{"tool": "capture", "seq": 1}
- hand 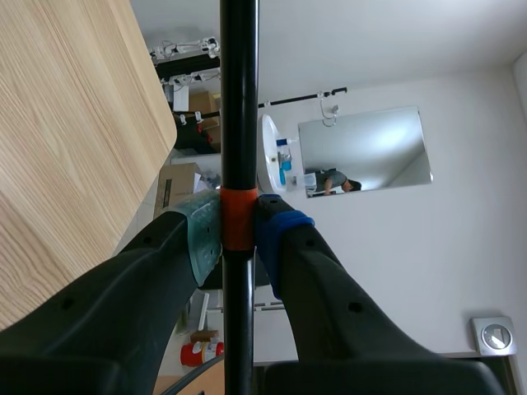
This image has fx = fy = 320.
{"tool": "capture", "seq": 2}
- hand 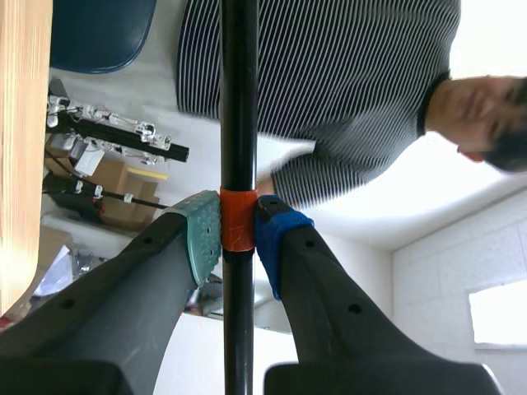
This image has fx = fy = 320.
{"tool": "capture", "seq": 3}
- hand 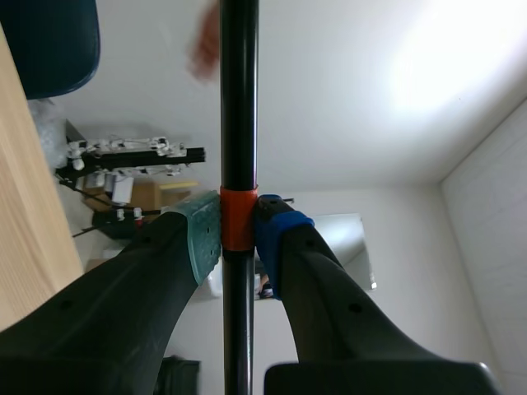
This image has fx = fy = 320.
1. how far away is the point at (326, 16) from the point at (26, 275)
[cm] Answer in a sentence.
I'd say 130 centimeters.
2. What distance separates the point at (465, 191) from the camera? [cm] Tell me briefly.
Somewhere near 224 centimeters.
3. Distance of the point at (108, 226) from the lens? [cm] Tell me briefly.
Maybe 205 centimeters.
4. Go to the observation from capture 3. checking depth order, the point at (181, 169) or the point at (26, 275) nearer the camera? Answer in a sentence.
The point at (26, 275) is in front.
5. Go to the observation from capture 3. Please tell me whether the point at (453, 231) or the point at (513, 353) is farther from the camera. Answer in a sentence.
The point at (453, 231) is the more distant one.
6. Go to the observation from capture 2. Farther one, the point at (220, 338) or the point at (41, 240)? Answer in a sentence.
The farther one is the point at (220, 338).
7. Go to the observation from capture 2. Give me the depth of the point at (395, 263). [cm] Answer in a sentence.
It's about 264 centimeters away.
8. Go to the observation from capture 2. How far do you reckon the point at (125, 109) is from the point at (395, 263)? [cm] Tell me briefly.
Roughly 227 centimeters in a straight line.
